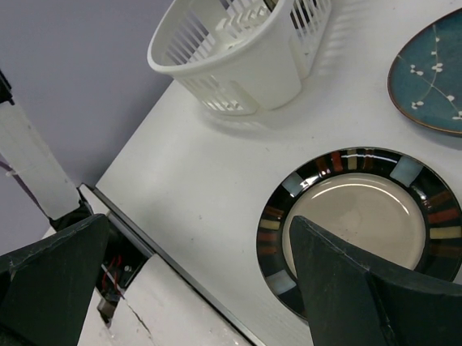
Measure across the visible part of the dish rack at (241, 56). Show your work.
True size ≈ 31.5 cm
Edges: (147, 52), (316, 52)
Size in pixels = 316 - 147 = 169 px
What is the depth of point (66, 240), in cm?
11.0
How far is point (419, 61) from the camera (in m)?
0.413
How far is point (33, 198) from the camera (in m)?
0.484
